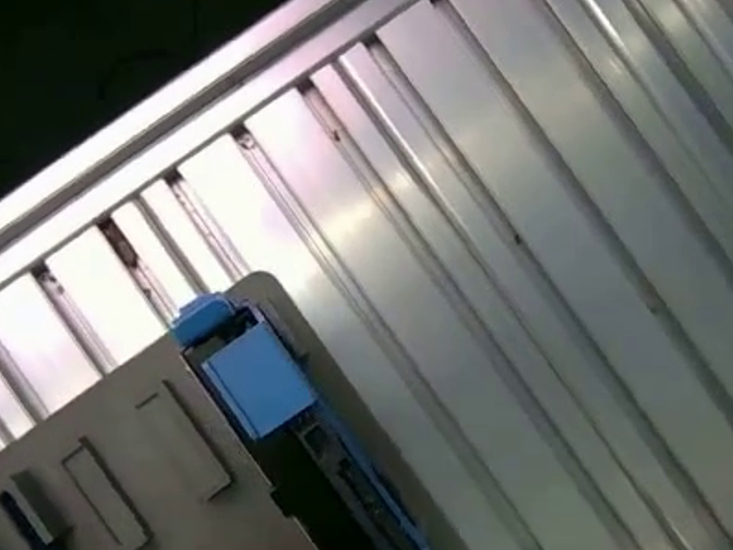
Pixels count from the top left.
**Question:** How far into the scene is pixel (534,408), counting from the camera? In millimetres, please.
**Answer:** Roughly 366 mm.

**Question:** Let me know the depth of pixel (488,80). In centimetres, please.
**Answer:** Approximately 38.4 cm.

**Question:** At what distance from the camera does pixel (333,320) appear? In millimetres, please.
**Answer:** Roughly 360 mm from the viewpoint.

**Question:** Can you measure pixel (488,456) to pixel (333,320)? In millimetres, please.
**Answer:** roughly 101 mm

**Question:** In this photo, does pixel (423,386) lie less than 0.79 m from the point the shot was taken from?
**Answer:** Yep.

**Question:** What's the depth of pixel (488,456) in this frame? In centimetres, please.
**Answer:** It's about 35.8 cm away.

